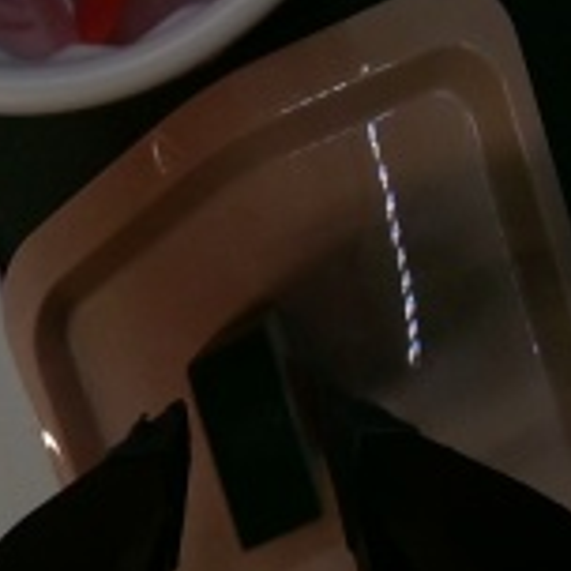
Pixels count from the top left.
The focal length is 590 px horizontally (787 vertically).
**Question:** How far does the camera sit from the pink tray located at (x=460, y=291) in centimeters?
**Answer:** 16.9 centimeters

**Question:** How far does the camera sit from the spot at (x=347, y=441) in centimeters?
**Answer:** 12.5 centimeters

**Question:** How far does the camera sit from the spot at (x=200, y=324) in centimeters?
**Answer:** 16.8 centimeters

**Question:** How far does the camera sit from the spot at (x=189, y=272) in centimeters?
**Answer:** 16.7 centimeters

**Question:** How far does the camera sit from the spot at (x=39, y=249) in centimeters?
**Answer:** 15.8 centimeters

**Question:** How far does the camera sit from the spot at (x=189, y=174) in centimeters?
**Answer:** 15.9 centimeters

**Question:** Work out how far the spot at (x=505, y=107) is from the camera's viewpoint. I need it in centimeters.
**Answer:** 16.1 centimeters

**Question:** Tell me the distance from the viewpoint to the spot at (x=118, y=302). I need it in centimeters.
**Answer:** 16.7 centimeters

